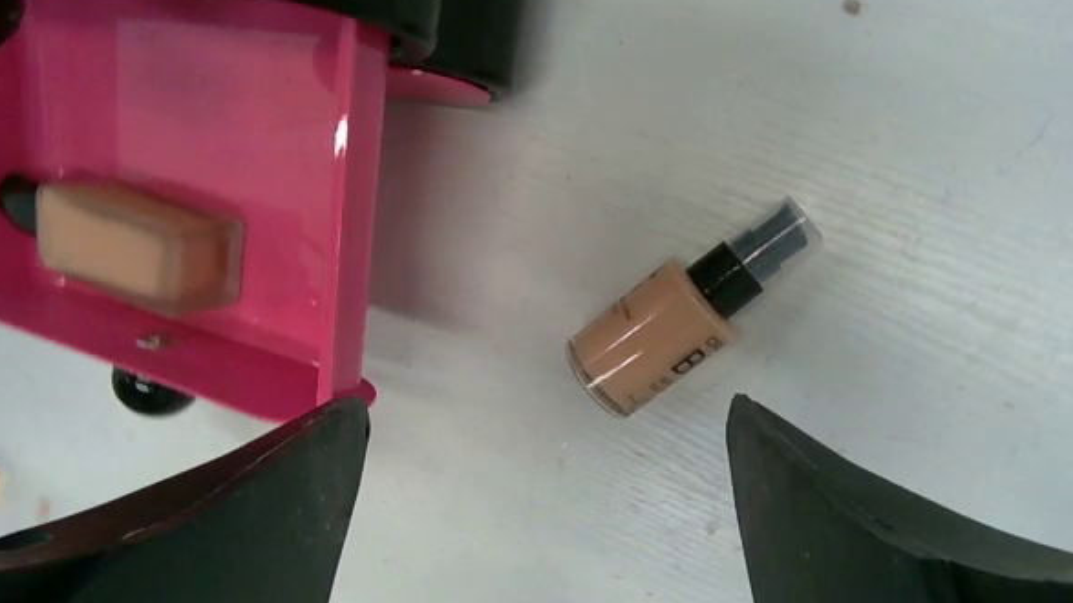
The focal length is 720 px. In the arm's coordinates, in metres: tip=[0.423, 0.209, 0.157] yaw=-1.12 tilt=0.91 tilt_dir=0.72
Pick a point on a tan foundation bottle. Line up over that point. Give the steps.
Tan foundation bottle: at (668, 326)
Spot straight below the gripper: (658, 378)
Gap right in the image ≈ 0.004 m
Gap up in the image ≈ 0.018 m
Image right, in the arm's axes = (cos(yaw), sin(yaw)) = (cos(-1.12), sin(-1.12)) = (0.436, -0.900)
Image up, in the arm's axes = (-sin(yaw), cos(yaw)) = (0.900, 0.436)
Move = gap right × image right + gap up × image up = 0.004 × (0.436, -0.900) + 0.018 × (0.900, 0.436) = (0.018, 0.004) m
Target = tip + move = (0.423, 0.209) + (0.018, 0.004) = (0.441, 0.213) m
Distance to move = √(0.018² + 0.004²) = 0.018 m
Already lined up (within 0.02 m)? 0.018 < 0.02, so yes
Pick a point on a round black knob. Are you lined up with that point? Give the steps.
Round black knob: at (150, 399)
Spot straight below the gripper: (658, 378)
Gap right in the image ≈ -0.179 m
Gap up in the image ≈ -0.011 m
Image right, in the arm's axes = (cos(yaw), sin(yaw)) = (cos(-1.12), sin(-1.12)) = (0.436, -0.900)
Image up, in the arm's axes = (-sin(yaw), cos(yaw)) = (0.900, 0.436)
Move = gap right × image right + gap up × image up = -0.179 × (0.436, -0.900) + (-0.011) × (0.900, 0.436) = (-0.088, 0.156) m
Target = tip + move = (0.423, 0.209) + (-0.088, 0.156) = (0.335, 0.365) m
Distance to move = √((-0.088)² + 0.156²) = 0.179 m
Lined up (within 0.02 m)? 0.179 ≥ 0.02, so no
